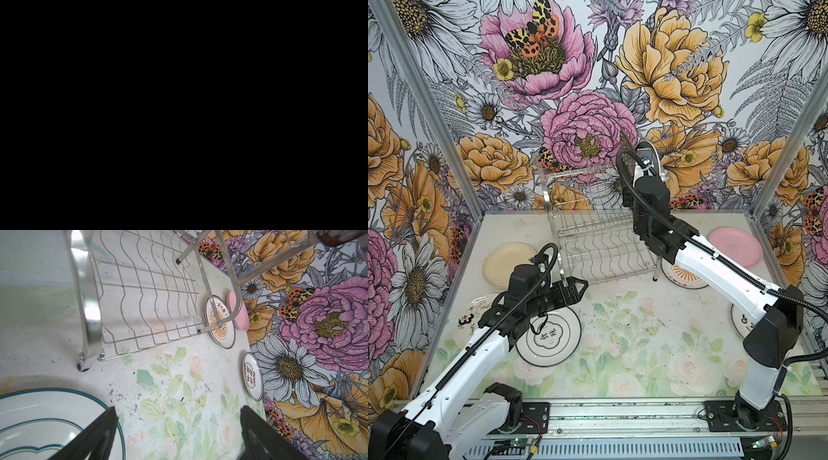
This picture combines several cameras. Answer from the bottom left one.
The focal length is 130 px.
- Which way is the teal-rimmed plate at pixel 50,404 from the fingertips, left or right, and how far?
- 165 mm left
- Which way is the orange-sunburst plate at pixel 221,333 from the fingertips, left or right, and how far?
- 169 mm right
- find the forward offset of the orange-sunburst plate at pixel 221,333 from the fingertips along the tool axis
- 401 mm
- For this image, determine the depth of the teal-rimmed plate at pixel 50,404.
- 166 mm
